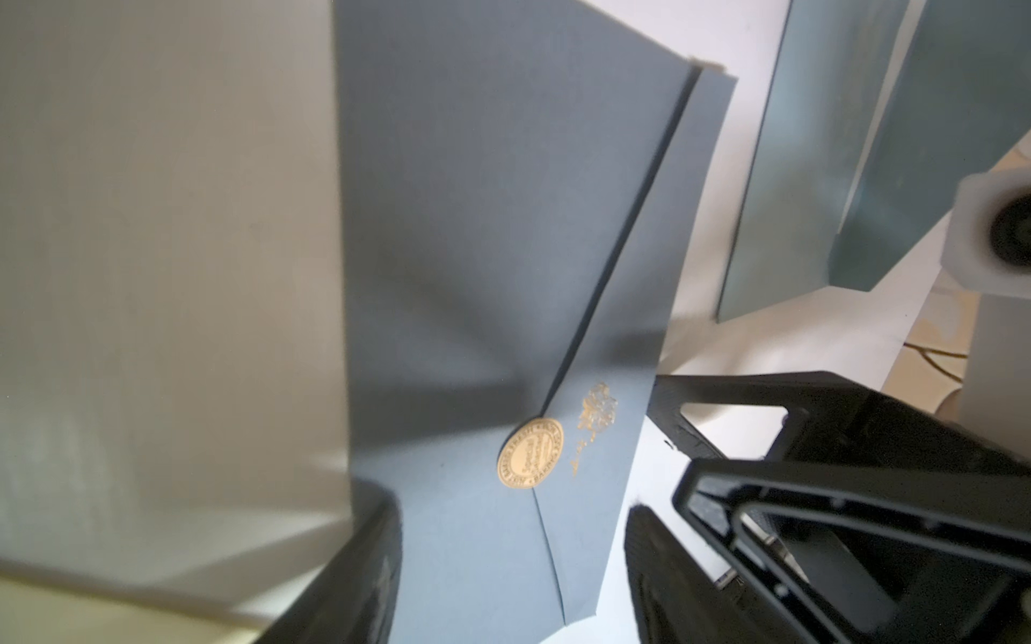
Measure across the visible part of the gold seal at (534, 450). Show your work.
Physical span ≈ 2.6 cm
Opposite edges: (503, 482), (561, 424)
Span in pixels = √((561 − 503)² + (482 − 424)²) = 82 px
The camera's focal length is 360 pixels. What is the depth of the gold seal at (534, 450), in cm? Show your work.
Distance from the camera = focal length × physical span ÷ span in pixels = 360 × 2.6 ÷ 82 = 11.4 cm
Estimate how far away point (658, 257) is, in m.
0.118
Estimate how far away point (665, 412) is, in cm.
15.5
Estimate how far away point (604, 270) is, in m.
0.106
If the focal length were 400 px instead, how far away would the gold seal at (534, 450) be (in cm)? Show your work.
Distance from the camera = focal length × physical span ÷ span in pixels = 400 × 2.6 ÷ 82 = 12.7 cm
